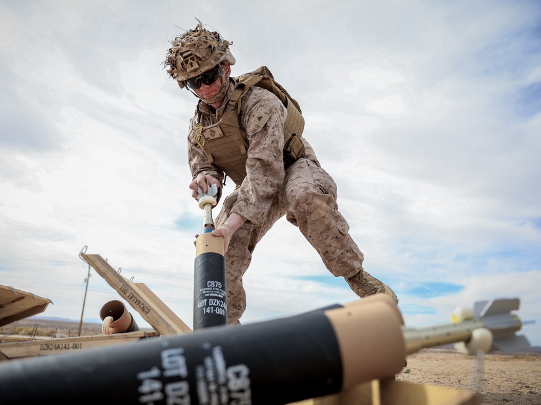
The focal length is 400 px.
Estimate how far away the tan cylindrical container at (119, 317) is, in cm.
310.5
